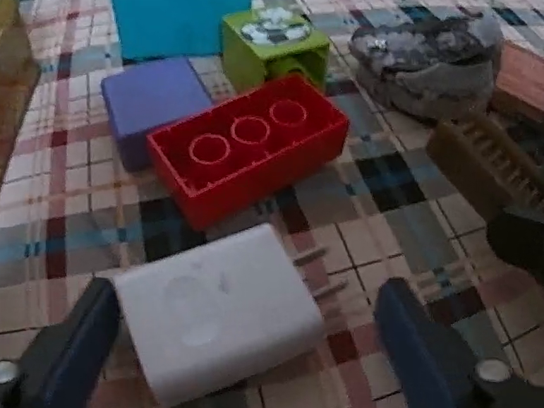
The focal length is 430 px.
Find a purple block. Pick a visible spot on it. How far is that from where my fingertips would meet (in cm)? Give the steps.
Where the fingertips would meet: pixel (245, 285), depth ≈ 13.1 cm
Purple block: pixel (153, 106), depth ≈ 15.5 cm
Forward = object depth - fingertip depth = 15.5 - 13.1 = 2.4 cm
Right of the fingertips ≈ -3.4 cm
Down from the fingertips ≈ -5.9 cm
Total distance = sqrt(forward^2 + right^2 + down^2) = sqrt(2.4^2 + (-3.4)^2 + (-5.9)^2) = 7.2 cm
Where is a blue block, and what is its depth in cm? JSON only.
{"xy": [181, 15], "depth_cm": 18.5}
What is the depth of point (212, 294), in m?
0.11
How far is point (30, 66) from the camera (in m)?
0.19
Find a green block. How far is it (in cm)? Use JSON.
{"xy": [276, 43], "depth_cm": 16.0}
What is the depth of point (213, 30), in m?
0.19
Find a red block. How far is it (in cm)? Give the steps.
Location: (248, 152)
Edges: (228, 99), (275, 193)
Span in the image = sqrt((275 - 228)^2 + (193 - 99)^2) = 105 px
Actual span ≈ 3.7 cm
Depth = focal length * actual span / span in the image = 430 * 3.7 / 105 = 15.2 cm
